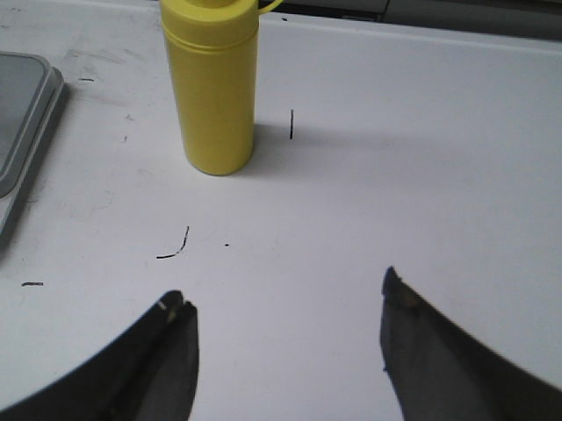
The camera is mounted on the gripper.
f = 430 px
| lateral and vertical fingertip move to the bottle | 0.044 metres to the left, 0.073 metres up |
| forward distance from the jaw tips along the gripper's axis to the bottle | 0.180 metres |
